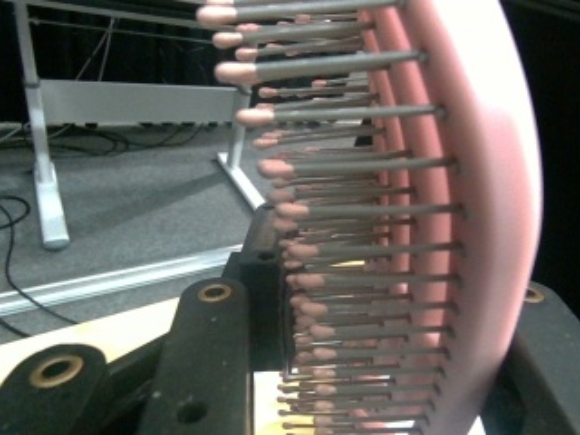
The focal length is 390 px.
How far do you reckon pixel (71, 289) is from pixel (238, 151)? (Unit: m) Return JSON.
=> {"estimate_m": 0.90}
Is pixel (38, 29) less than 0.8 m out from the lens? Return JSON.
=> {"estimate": false}
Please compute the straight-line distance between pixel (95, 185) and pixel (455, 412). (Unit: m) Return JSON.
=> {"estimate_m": 1.72}
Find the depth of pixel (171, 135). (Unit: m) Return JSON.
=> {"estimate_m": 2.05}
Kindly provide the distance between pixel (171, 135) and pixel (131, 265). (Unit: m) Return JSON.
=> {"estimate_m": 0.96}
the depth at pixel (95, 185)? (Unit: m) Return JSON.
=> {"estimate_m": 1.58}
